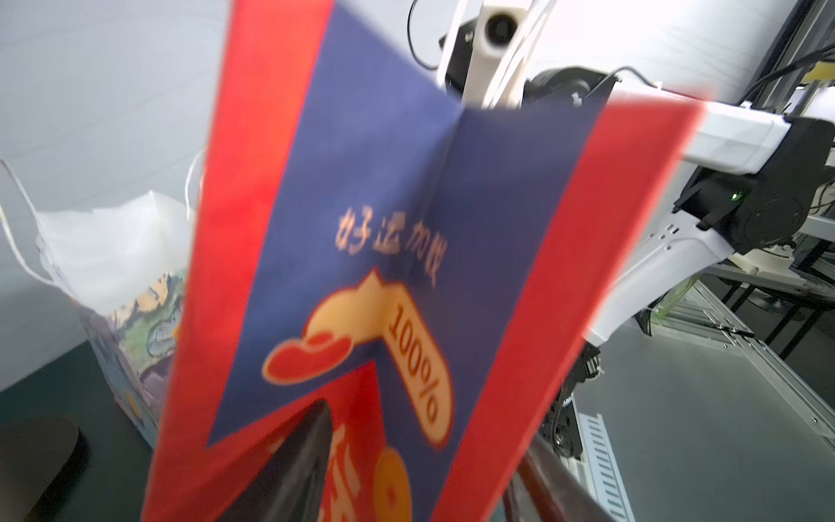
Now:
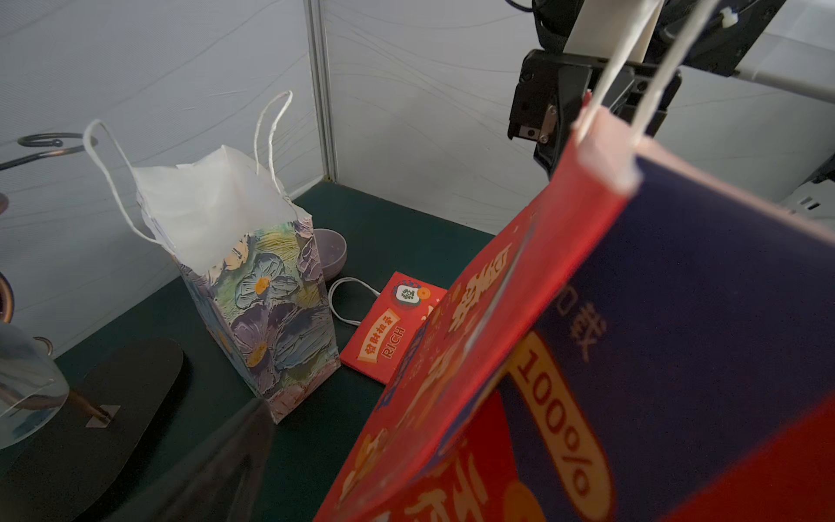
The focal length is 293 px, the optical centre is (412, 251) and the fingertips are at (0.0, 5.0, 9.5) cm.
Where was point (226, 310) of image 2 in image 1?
[135, 357]
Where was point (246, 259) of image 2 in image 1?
[165, 300]
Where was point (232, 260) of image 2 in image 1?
[146, 300]
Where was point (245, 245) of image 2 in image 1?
[164, 285]
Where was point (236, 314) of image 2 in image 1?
[147, 363]
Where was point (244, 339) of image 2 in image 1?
[155, 392]
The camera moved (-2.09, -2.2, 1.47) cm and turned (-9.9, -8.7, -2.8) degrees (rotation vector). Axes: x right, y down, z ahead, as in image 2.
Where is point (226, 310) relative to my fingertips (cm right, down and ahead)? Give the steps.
Same point in image 1: (135, 357)
Lens distortion: small
With the camera's turn undone = (135, 357) rotated by (9.9, 8.7, 2.8) degrees = (215, 283)
Disparity in y = 283 − 310 = -27 px
Pixels from centre = 283 − 251 = 32 px
Depth = (focal length × move down − pixels from centre × move ahead) ÷ disparity = (293 × (-2.2) − 32 × 1.47) ÷ (-27) = (-644.6 − 47.04) ÷ (-27) = -691.64 ÷ (-27) = 25.6 cm
Right of the camera ≈ -16.3 cm
Down from the camera ≈ 4.8 cm
Offset = (right, down, depth) − fingertips = (-16.3, 4.8, 25.6) − (0.0, 5.0, 9.5) = (-16.3, -0.2, 16.1) cm
If I closed now, would that point be between the fingertips? no
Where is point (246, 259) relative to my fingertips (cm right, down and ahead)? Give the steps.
Same point in image 1: (165, 300)
Lens distortion: small, but non-square pixels can throw off triangulation
Estimated depth ≈ 26.0 cm
Right of the camera = (x − centre x) × depth ÷ focal length = (246 − 412) × 26.0 ÷ 293 = -14.7 cm
Down from the camera = (y − centre y) × depth ÷ focal length = (259 − 251) × 26.0 ÷ 293 = 0.7 cm
Offset = (right, down, depth) − fingertips = (-14.7, 0.7, 26.0) − (0.0, 5.0, 9.5) = (-14.7, -4.3, 16.5) cm
If I closed now, would that point be between the fingertips? no
